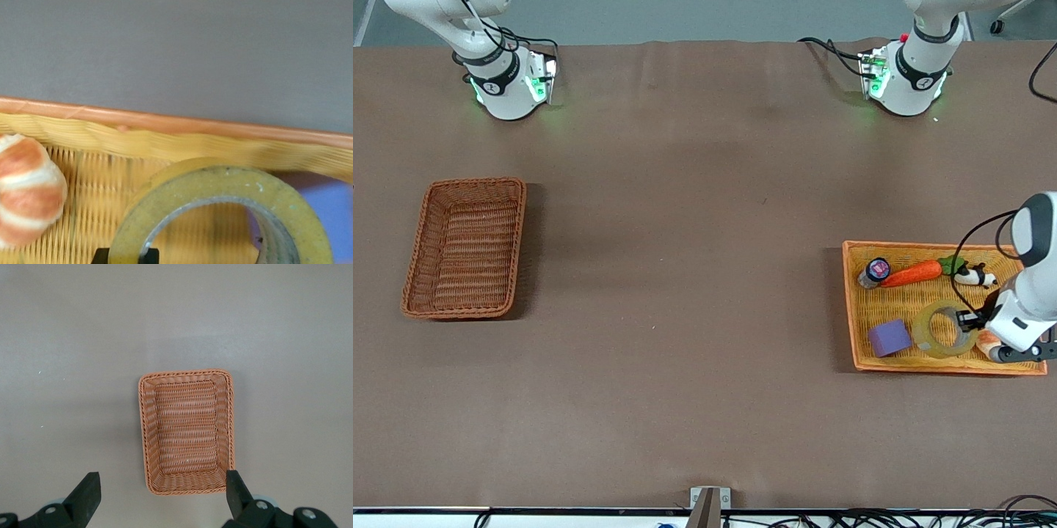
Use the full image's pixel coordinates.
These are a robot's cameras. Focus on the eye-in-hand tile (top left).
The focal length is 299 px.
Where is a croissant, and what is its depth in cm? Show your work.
Pixel: (18, 190)
Opposite edges: (15, 247), (24, 136)
Span in the image = √((24 − 15)² + (247 − 136)²) = 111 px
Physical span ≈ 9.4 cm
Distance from the camera = focal length × physical span / span in the image = 299 × 9.4 / 111 = 25.3 cm
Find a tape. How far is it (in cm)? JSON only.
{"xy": [222, 247], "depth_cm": 28.9}
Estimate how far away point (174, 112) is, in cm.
27.5
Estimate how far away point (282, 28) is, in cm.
26.4
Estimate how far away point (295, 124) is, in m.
0.275
